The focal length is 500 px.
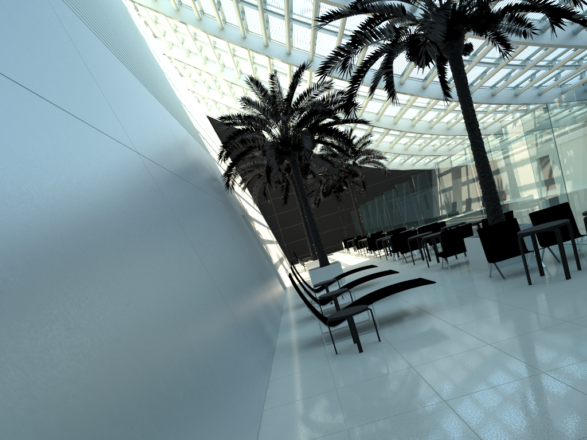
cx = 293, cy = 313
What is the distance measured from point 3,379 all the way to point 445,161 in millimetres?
14829

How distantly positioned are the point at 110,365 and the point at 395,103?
24.1 metres

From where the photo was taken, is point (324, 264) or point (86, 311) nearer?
point (86, 311)

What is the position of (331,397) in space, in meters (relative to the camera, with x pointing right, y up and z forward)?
(0.38, -0.85, 5.01)

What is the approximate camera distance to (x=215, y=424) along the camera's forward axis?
3658 millimetres

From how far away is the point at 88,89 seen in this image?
18.0 ft

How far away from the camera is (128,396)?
2622mm

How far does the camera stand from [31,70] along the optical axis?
3975 millimetres

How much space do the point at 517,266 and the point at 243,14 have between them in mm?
15487

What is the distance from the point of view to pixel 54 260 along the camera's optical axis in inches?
104

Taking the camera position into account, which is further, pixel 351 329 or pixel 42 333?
pixel 351 329

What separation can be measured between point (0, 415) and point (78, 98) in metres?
4.19

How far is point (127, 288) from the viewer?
3.43m

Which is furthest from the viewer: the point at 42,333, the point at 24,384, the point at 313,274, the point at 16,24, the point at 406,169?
the point at 406,169

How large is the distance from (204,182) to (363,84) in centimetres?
1197

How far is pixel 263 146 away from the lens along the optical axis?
20.6m

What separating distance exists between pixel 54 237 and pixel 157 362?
98 centimetres

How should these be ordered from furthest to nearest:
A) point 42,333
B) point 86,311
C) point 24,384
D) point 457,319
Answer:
point 457,319 → point 86,311 → point 42,333 → point 24,384

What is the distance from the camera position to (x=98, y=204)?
3.78m

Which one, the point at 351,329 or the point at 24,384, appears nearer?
the point at 24,384

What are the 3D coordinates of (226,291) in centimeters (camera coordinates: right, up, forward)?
(-93, 30, 694)

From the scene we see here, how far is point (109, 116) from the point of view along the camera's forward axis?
5781 millimetres

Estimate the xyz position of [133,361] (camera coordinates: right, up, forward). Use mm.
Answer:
(-929, -281, 2908)
